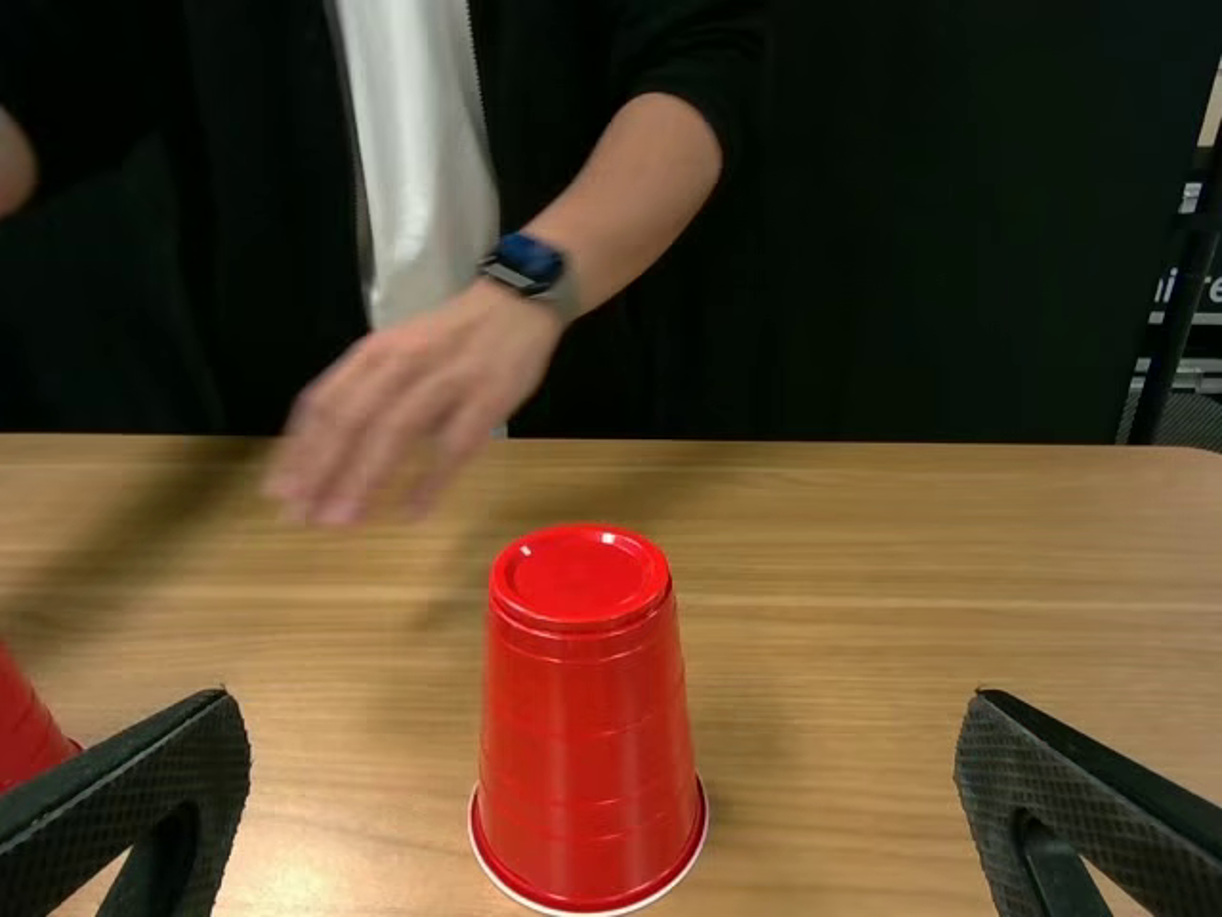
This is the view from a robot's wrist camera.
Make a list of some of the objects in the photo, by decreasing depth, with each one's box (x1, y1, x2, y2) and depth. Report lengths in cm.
1. smartwatch: [479, 233, 580, 325], 41.3 cm
2. red plastic cup: [470, 525, 708, 915], 24.7 cm

